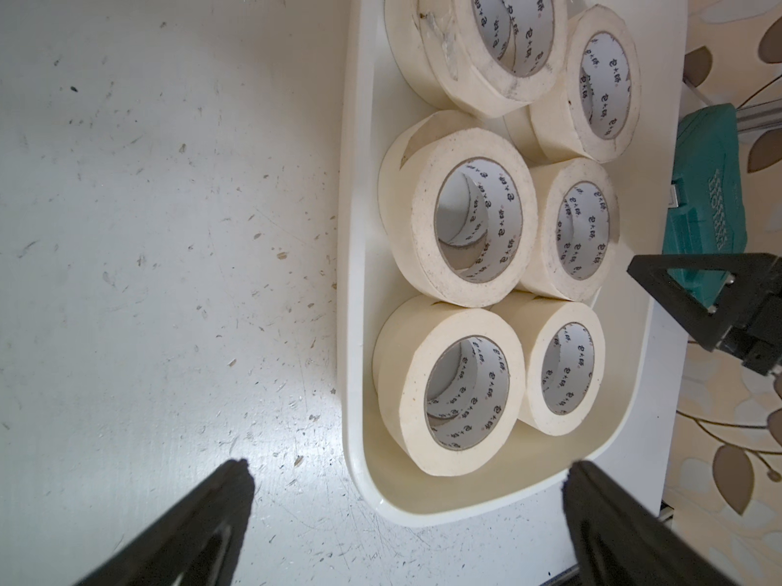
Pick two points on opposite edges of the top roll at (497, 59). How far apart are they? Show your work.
True span ≈ 12.7 cm
Endpoints: (395, 59), (564, 59)
Span in pixels = 564 - 395 = 169 px
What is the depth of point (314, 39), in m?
0.23
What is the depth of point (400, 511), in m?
0.20
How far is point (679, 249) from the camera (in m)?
0.47
